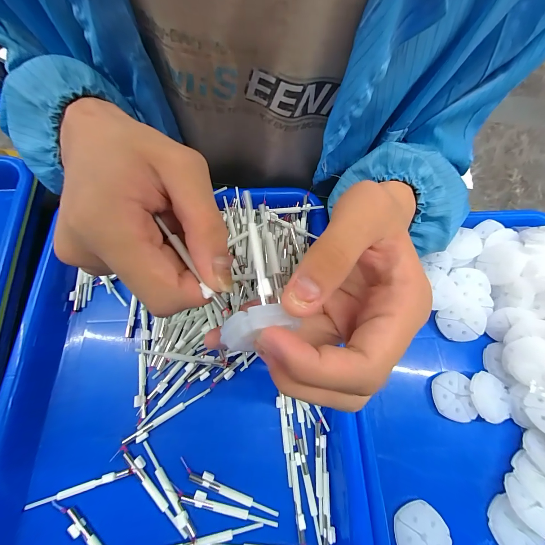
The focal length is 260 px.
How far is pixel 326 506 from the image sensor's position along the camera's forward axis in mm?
189

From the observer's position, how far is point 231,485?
189 millimetres

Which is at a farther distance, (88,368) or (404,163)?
(88,368)

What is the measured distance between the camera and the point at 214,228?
125 millimetres

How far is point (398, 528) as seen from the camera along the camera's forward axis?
7.54 inches

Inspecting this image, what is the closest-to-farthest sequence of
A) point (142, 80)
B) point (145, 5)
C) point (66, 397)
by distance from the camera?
1. point (145, 5)
2. point (142, 80)
3. point (66, 397)

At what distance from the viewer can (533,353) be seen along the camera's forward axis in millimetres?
215

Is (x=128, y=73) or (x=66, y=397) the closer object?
(x=128, y=73)

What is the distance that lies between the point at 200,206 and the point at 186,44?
11.7cm

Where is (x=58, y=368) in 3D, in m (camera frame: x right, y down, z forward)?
(-0.174, 0.078, 0.215)

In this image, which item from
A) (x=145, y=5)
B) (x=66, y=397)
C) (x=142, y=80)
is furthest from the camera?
(x=66, y=397)

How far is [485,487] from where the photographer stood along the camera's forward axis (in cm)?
21.0

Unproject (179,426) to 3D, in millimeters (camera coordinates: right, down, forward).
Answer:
(-71, 118, 202)

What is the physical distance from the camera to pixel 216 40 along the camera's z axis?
15.7 cm

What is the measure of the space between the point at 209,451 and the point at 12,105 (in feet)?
0.921

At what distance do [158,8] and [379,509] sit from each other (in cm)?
34.2

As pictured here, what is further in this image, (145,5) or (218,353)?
(218,353)

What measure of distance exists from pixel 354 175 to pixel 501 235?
0.179 m

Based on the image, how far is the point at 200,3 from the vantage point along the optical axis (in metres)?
0.142

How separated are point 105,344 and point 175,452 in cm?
10.3

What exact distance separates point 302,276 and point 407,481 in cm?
21.1

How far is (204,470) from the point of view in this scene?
0.630 ft

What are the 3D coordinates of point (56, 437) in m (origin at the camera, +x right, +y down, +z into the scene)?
(-0.161, 0.123, 0.196)
